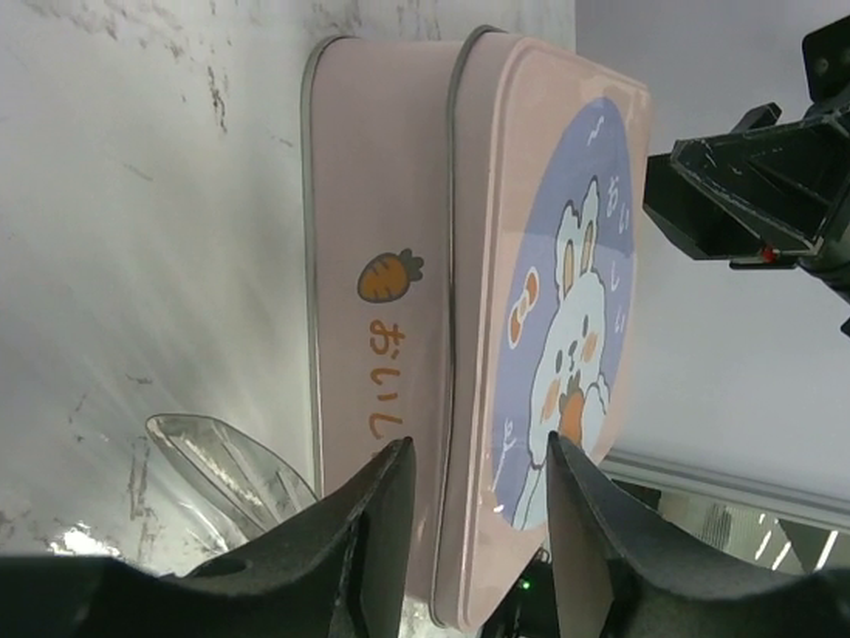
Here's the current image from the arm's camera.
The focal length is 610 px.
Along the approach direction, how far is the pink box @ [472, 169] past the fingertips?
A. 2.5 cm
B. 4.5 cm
B

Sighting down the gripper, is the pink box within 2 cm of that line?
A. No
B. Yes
A

